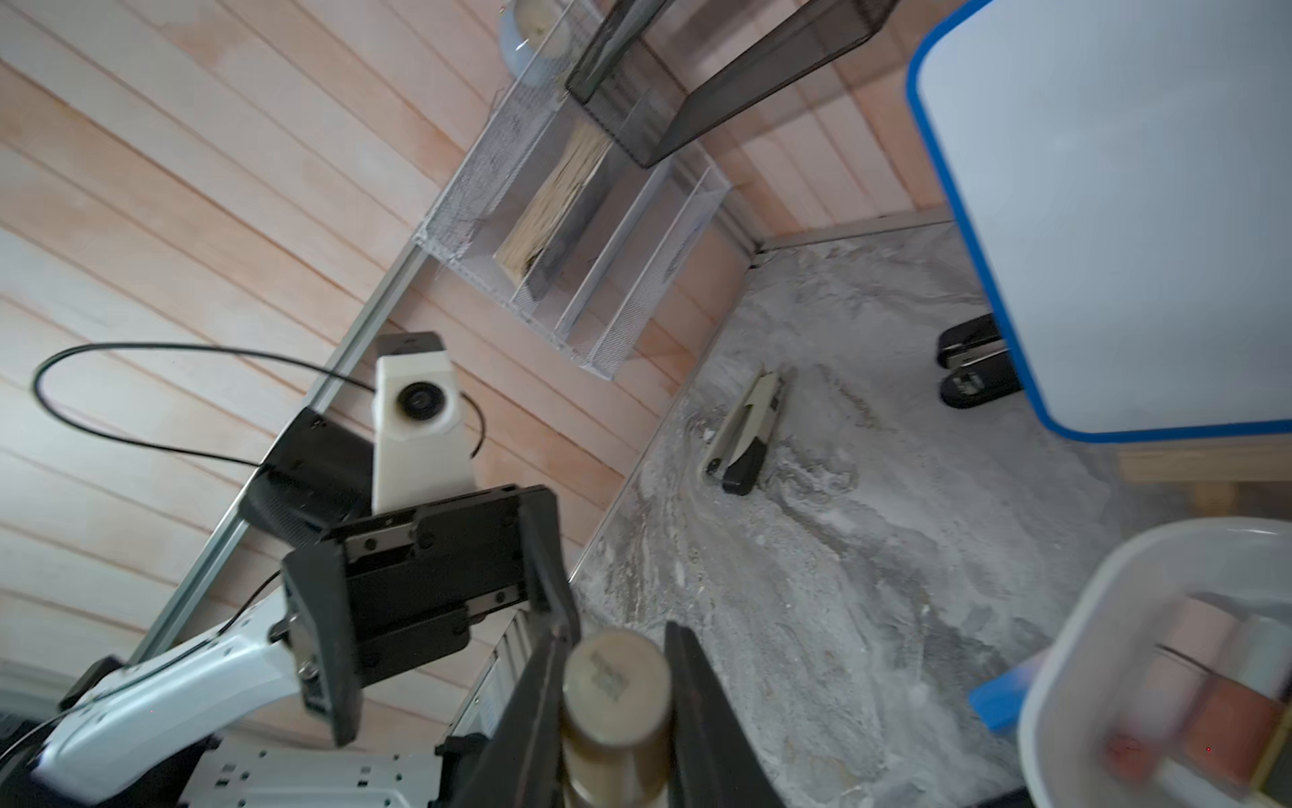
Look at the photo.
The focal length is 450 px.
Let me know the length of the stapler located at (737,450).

14.9 cm

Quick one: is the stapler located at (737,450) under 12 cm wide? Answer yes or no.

Yes

